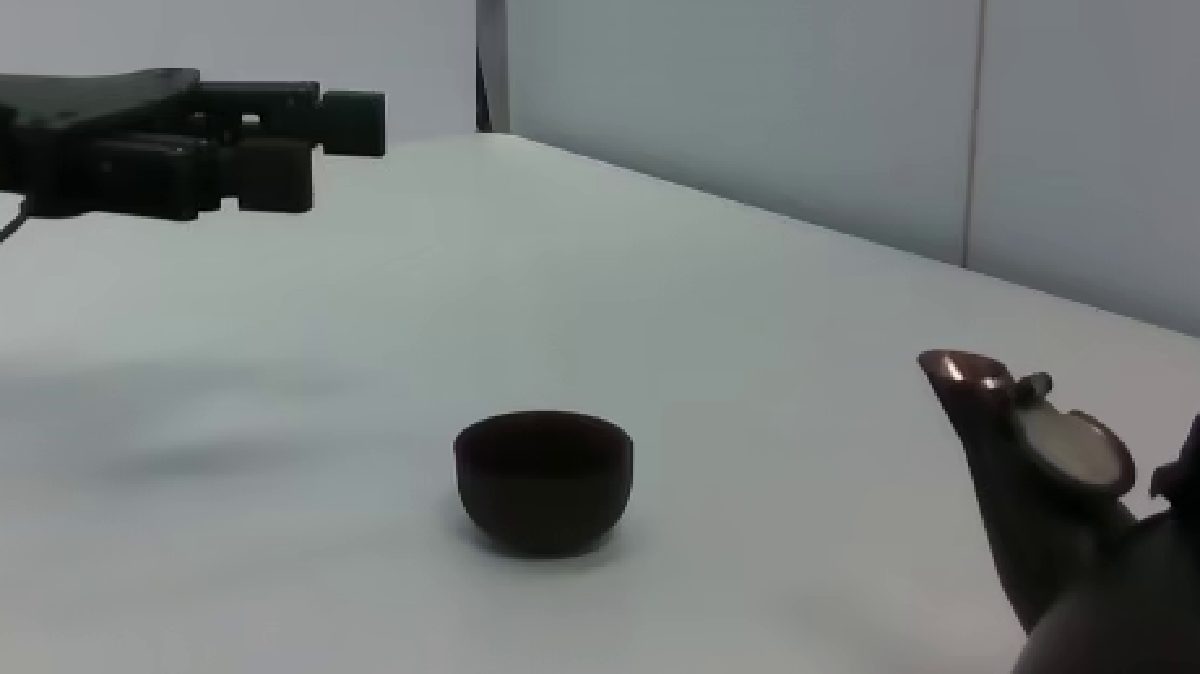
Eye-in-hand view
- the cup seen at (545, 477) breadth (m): 0.05
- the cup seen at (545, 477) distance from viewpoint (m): 0.43
